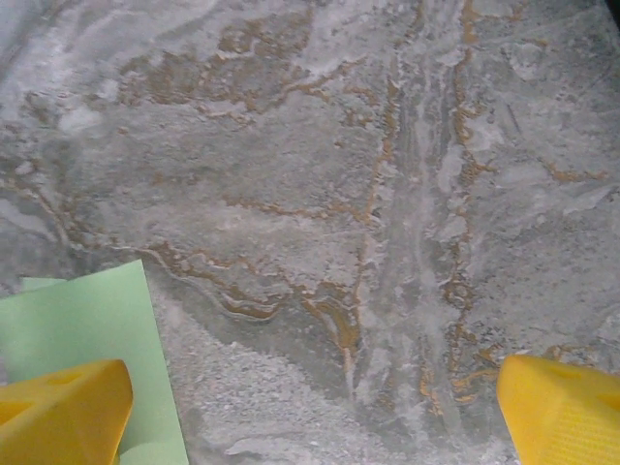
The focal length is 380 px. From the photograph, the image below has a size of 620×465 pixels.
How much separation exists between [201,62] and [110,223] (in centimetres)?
10.6

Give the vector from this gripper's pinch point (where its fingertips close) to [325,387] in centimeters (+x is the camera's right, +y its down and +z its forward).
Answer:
(0.5, 3.3, 7.3)

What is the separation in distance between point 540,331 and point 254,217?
124mm

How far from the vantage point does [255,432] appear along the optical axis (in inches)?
7.20

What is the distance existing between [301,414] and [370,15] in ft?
0.572

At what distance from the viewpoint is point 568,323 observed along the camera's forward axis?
12.8cm

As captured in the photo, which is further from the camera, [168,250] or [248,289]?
[168,250]

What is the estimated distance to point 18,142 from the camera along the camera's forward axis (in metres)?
0.256

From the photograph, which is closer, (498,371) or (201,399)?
(498,371)

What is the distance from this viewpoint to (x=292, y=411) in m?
0.174

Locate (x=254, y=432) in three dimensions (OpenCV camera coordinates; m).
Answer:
(-0.028, 0.097, 0.183)

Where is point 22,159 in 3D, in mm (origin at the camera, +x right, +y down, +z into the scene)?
(-196, -50, 254)

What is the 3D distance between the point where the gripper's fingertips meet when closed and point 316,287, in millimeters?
74

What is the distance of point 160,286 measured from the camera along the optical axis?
205mm

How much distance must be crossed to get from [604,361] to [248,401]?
0.146m

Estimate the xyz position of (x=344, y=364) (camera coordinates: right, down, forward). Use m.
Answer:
(0.014, 0.057, 0.162)

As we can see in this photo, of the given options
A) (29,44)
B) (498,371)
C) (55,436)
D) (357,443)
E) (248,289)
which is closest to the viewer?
(55,436)

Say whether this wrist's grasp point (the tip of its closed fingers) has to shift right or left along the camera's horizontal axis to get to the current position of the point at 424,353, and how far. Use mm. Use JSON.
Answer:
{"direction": "right", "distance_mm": 44}

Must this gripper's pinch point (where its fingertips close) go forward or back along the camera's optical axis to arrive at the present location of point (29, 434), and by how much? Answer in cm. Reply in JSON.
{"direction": "back", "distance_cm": 3.1}

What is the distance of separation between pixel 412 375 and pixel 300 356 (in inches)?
1.95

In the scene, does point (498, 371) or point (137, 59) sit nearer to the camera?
point (498, 371)

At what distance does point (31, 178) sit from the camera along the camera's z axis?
25.1 cm

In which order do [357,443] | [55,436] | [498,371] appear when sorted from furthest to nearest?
1. [357,443]
2. [498,371]
3. [55,436]

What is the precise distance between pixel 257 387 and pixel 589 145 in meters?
0.167

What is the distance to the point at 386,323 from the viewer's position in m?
0.154

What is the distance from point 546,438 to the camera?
76 mm

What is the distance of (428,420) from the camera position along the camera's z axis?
0.148 metres
